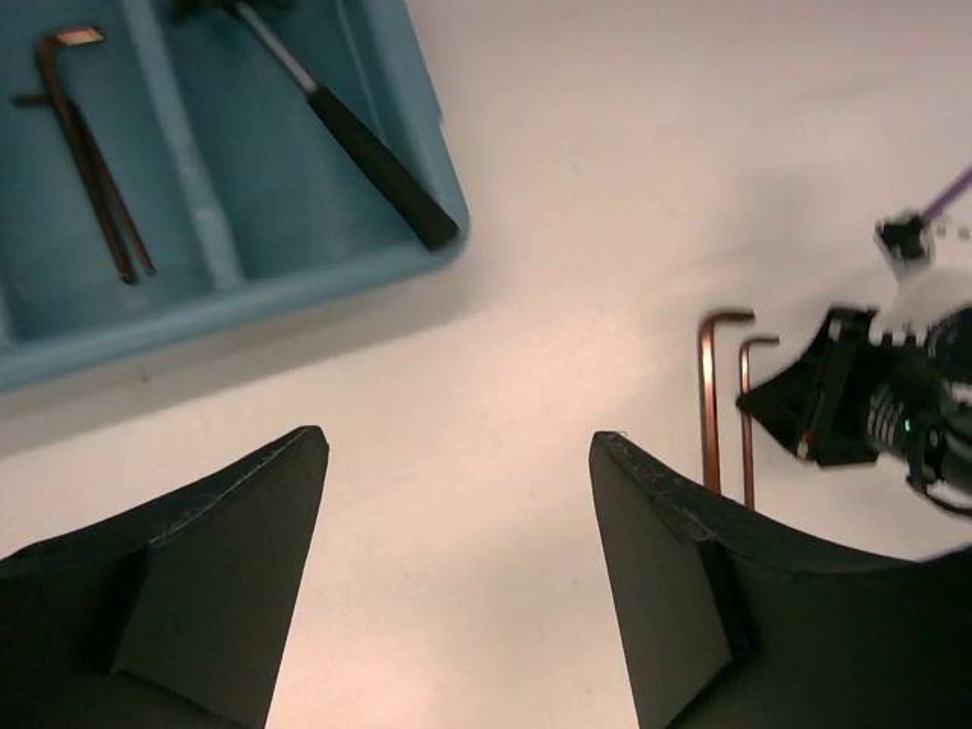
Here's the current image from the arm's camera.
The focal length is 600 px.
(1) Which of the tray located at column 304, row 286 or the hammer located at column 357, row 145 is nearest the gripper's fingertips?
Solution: Closer one's the tray.
